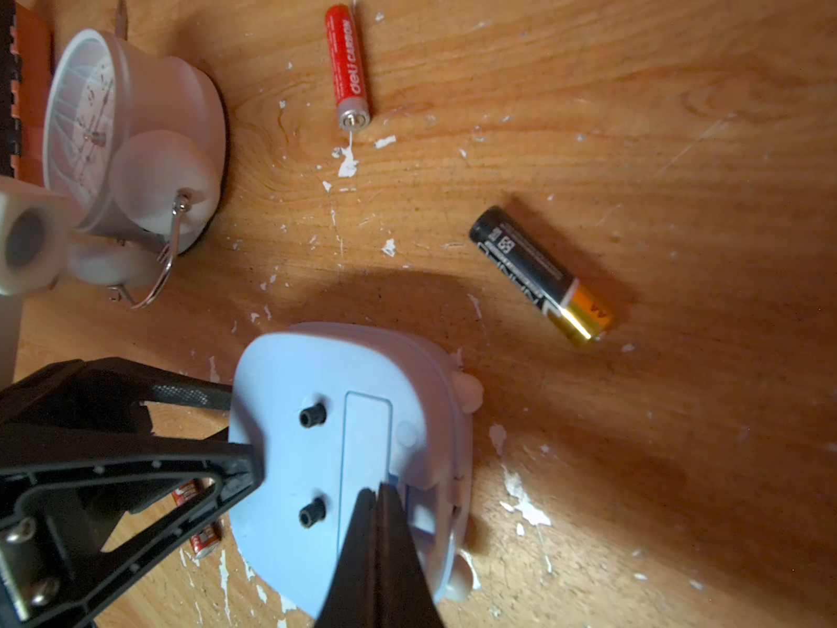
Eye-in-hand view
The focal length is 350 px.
1. Should you shift left or right to be lined up with the red battery seen at (342, 33)?
left
2. What depth does the camera see the red battery seen at (342, 33) at in centimetres? Round it. Number only.
15
